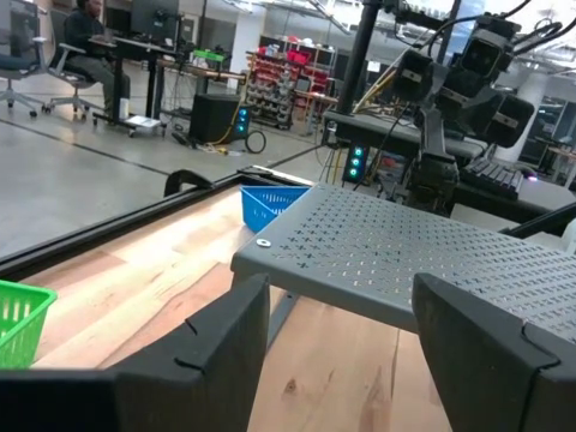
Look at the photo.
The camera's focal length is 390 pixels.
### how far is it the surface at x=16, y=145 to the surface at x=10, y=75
0.96 m

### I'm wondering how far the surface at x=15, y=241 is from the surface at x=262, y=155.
2.81 m

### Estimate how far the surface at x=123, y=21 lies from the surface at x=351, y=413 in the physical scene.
4.20 m

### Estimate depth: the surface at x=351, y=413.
0.31 m

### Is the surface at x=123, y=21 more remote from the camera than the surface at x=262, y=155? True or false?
false

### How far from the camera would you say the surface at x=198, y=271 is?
0.46 m

